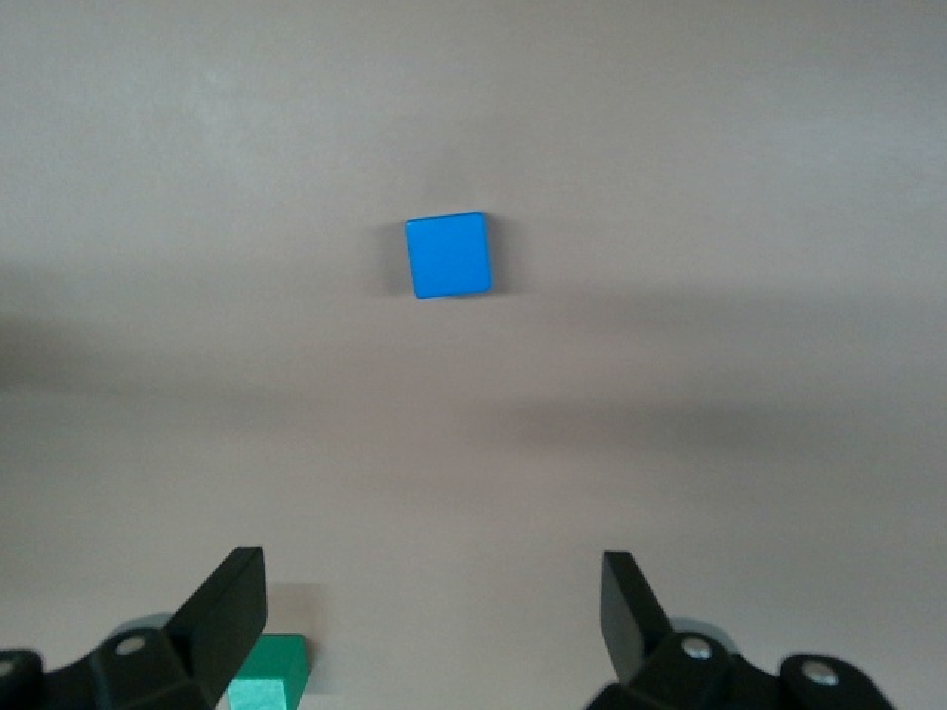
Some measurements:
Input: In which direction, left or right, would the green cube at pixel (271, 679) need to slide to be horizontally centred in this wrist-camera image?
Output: right
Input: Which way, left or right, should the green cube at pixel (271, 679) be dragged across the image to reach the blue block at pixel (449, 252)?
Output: right
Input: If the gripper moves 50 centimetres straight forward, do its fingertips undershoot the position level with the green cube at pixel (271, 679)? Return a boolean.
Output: false
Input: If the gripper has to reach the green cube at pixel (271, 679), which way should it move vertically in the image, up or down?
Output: down
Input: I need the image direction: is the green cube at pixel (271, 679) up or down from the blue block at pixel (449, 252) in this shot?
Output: down
